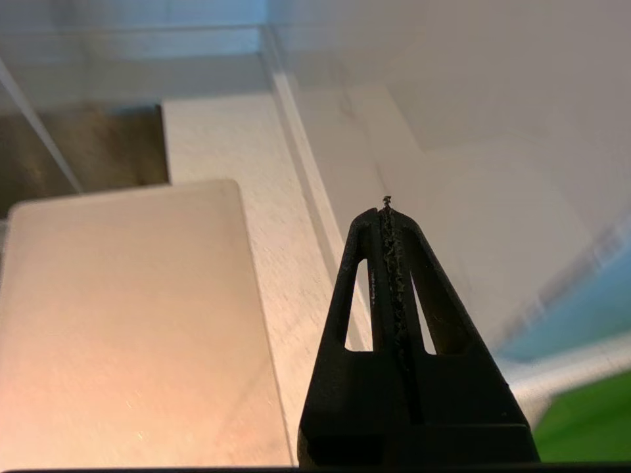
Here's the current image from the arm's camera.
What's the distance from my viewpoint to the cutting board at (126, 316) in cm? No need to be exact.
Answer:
42 centimeters.
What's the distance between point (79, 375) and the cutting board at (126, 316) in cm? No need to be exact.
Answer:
6 centimeters.
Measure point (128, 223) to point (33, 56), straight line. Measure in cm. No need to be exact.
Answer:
36 centimeters.
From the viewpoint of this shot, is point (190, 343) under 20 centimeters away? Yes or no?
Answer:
No.
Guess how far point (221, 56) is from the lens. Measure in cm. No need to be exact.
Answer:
71 centimeters.
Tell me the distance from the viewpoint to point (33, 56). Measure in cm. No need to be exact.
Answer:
64 centimeters.
